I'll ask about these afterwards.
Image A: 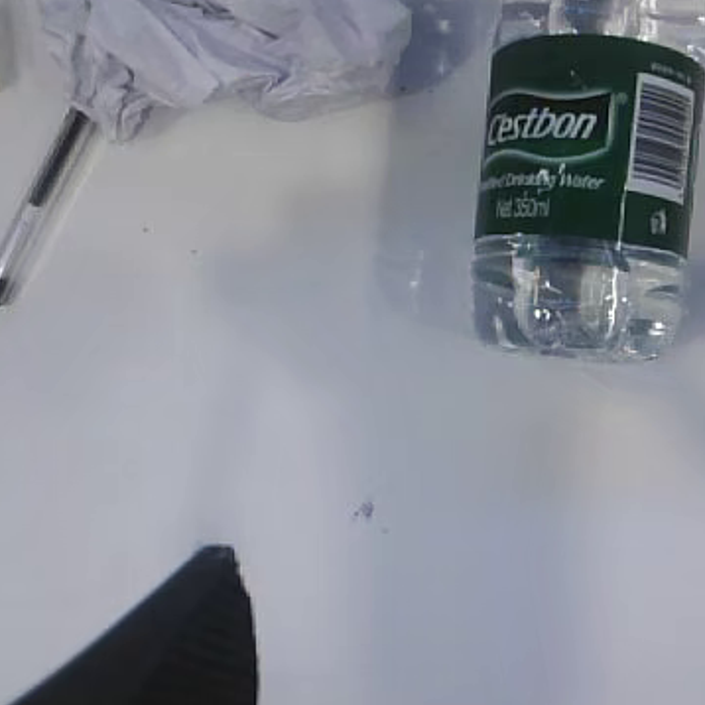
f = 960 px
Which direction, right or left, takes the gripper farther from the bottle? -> left
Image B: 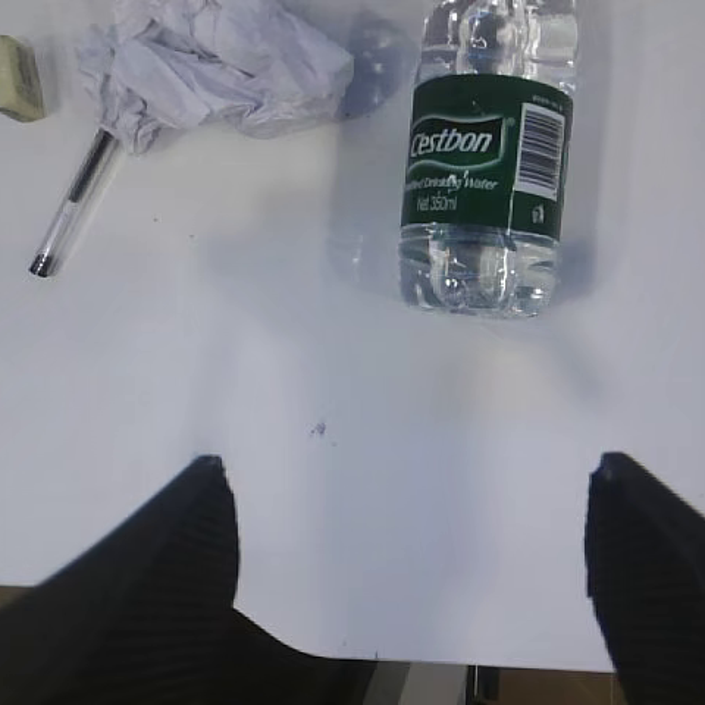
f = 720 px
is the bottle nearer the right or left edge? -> right
